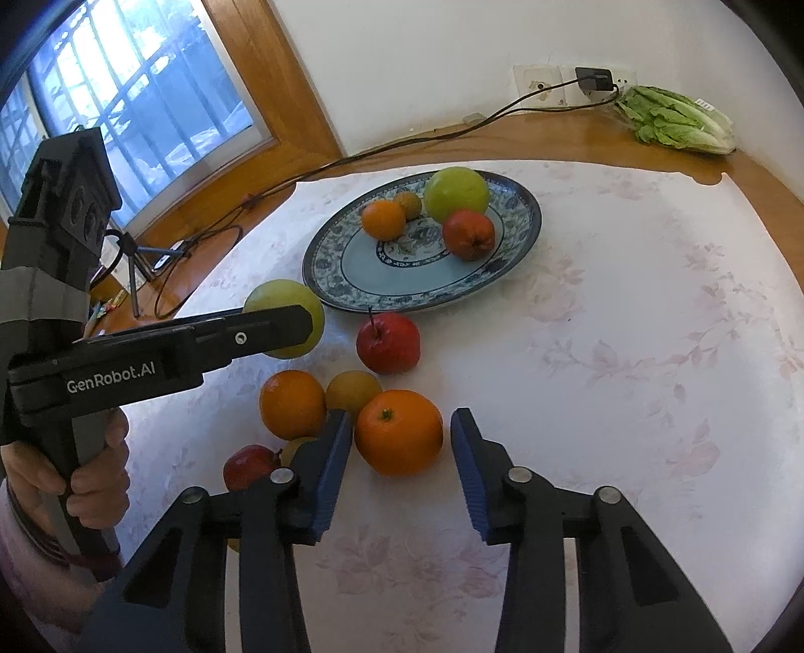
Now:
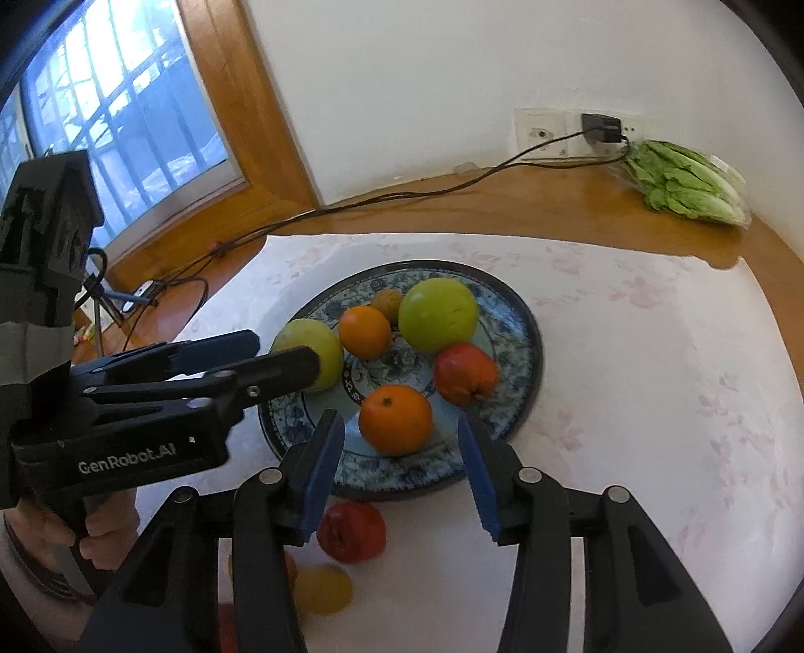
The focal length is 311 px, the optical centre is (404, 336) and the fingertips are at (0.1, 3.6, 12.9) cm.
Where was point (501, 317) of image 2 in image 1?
[507, 198]
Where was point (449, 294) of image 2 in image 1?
[464, 176]
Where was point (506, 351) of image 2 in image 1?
[511, 220]
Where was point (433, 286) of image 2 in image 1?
[450, 171]
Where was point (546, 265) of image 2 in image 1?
[544, 175]
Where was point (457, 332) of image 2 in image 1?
[472, 205]
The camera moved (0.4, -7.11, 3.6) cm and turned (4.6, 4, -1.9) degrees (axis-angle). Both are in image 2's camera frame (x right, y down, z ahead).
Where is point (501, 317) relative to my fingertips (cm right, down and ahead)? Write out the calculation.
Match in image 1: (507, 198)
Lens distortion: too large to triangulate
Estimated depth ≈ 18.7 cm
Right of the camera ≈ 6.0 cm
Down from the camera ≈ -1.2 cm
From the fingertips = (right, down, depth) - fingertips = (6.0, -1.2, 18.7) - (0.1, 3.6, 12.9) = (5.9, -4.8, 5.8) cm
Would the fingertips close on that exact spot? no
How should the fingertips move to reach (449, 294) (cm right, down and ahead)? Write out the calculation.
Match in image 1: (464, 176)
Lens distortion: too large to triangulate
Estimated depth ≈ 16.6 cm
Right of the camera = (x - centre x) × depth / focal length = (449 - 404) × 16.6 / 311 = 2.4 cm
Down from the camera = (y - centre y) × depth / focal length = (294 - 336) × 16.6 / 311 = -2.2 cm
From the fingertips = (right, down, depth) - fingertips = (2.4, -2.2, 16.6) - (0.1, 3.6, 12.9) = (2.3, -5.8, 3.7) cm
Would the fingertips close on that exact spot? no
